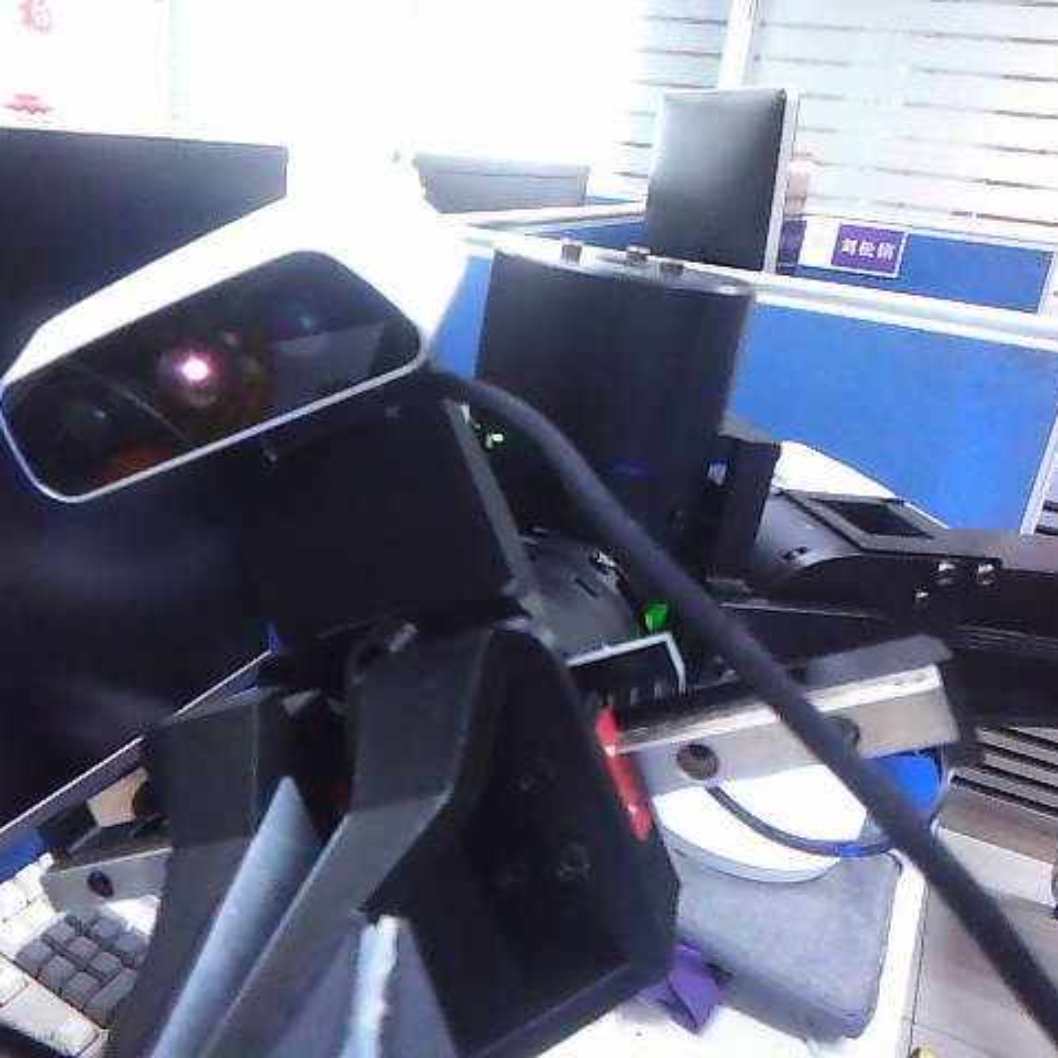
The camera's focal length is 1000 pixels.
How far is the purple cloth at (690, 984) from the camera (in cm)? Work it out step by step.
Real size: about 4.1 cm
Edge pixels: (670, 1012), (707, 962)
Apparent size = sqrt((707 - 670)^2 + (1012 - 962)^2) = 62 px
Depth = focal length * real size / apparent size = 1000 * 4.1 / 62 = 66.1 cm
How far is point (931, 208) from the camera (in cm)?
202.0
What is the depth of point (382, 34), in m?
2.41
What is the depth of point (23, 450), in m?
0.17
